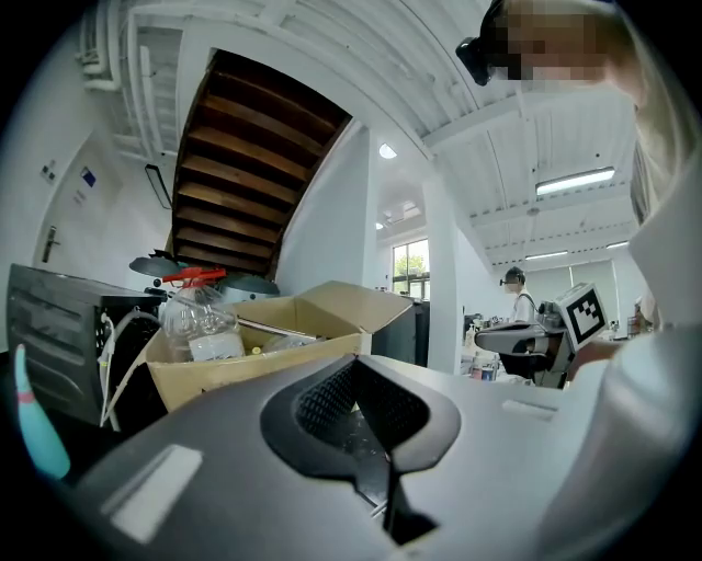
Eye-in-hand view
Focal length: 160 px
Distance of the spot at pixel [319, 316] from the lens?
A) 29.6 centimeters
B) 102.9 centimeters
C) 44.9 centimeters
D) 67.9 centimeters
D
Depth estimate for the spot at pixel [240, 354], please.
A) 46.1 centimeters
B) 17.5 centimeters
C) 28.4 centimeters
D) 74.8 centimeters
A
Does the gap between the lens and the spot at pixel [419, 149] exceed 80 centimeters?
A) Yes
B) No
A
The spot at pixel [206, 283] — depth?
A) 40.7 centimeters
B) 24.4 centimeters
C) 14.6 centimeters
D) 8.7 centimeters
A
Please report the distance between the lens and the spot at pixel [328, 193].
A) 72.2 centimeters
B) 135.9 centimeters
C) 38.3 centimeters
B
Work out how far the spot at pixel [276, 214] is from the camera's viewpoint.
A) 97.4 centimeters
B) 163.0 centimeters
B
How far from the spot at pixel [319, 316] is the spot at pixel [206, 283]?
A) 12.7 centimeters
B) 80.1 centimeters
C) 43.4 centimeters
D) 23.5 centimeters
C
